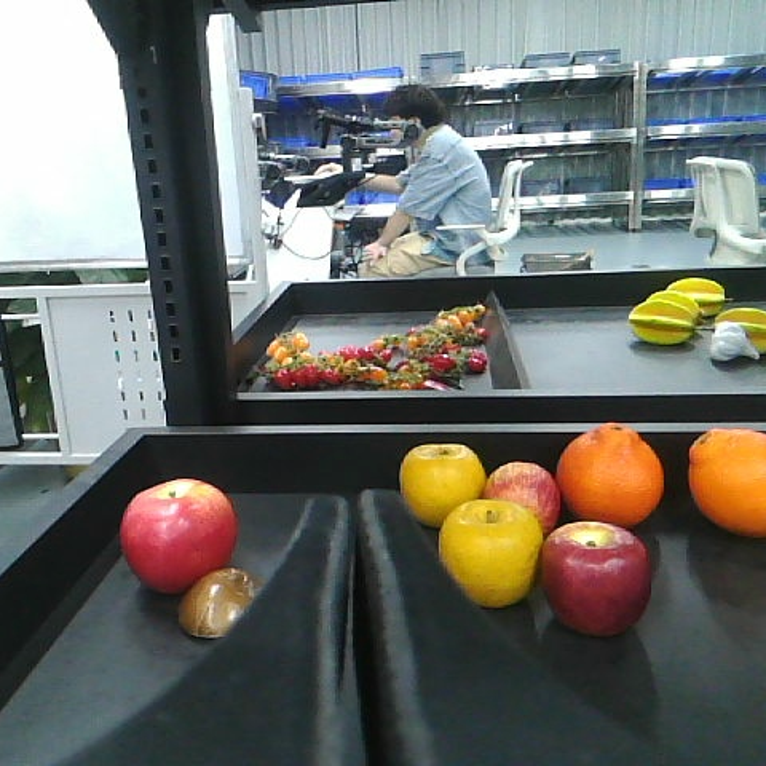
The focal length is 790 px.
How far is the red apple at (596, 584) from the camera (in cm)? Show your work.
Physical size ≈ 8.2 cm
Endpoints: (596, 522), (596, 635)
Size in pixels = 635 - 522 = 113 px
Distance from the camera = focal length * physical size / size in pixels = 790 * 8.2 / 113 = 57.3 cm
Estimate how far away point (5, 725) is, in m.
0.525
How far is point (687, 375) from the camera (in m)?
1.137
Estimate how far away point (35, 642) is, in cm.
60.8
